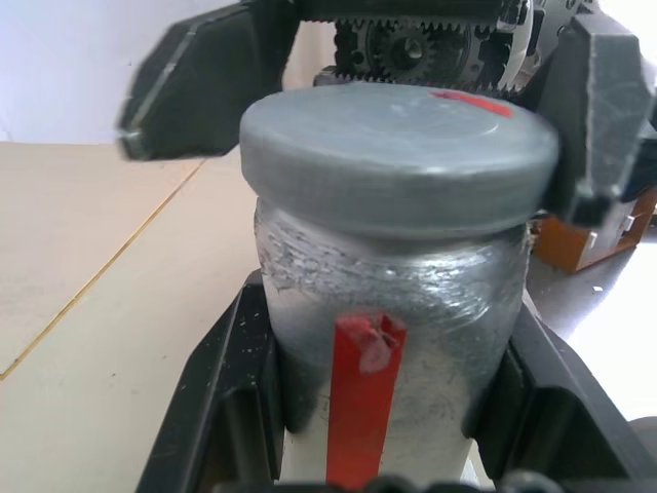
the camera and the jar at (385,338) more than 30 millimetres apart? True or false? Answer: True.
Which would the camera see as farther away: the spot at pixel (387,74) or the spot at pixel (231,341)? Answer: The spot at pixel (387,74).
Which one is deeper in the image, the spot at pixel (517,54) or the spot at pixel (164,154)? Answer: The spot at pixel (517,54).
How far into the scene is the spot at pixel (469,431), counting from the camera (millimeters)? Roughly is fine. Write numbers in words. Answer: Seventy-two millimetres.
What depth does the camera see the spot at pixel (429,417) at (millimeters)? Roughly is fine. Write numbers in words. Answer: Sixty-four millimetres.
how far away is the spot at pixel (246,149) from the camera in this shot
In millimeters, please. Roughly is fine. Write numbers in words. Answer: Fifty-seven millimetres.
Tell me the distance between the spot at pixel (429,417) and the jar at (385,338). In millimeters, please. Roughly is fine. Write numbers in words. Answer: Nineteen millimetres.
